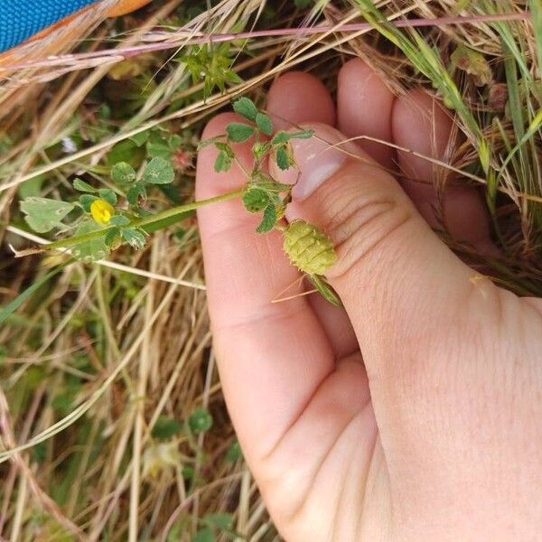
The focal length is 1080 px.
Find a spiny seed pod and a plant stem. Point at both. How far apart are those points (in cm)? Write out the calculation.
Spiny seed pod: at (309, 247), depth ≈ 24.0 cm
Plant stem: at (145, 220), depth ≈ 22.8 cm
Offset in the image plane ≈ 3.5 cm
Depth offset = 24.0 - 22.8 = 1.2 cm
Distance = √(offset in the image plane² + depth offset²) = √(3.5² + 1.2²) = 3.7 cm
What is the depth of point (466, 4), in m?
0.23
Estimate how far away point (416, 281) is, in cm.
23.5
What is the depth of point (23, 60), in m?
0.24
